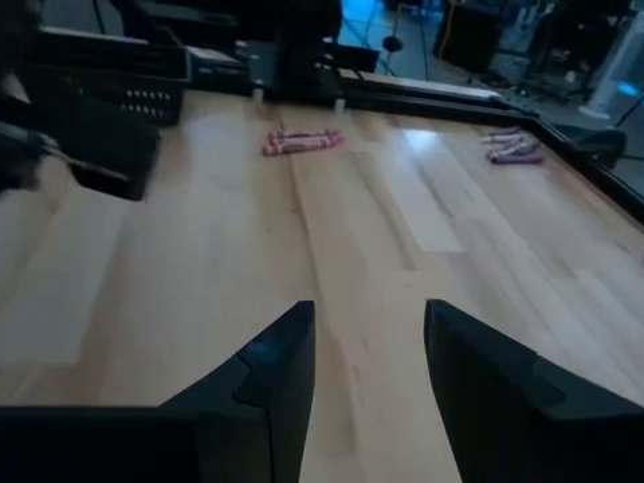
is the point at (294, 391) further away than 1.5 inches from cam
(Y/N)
Y
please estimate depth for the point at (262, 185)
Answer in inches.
15.5 inches
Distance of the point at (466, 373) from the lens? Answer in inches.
3.1 inches
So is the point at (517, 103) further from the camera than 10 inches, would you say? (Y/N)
Y
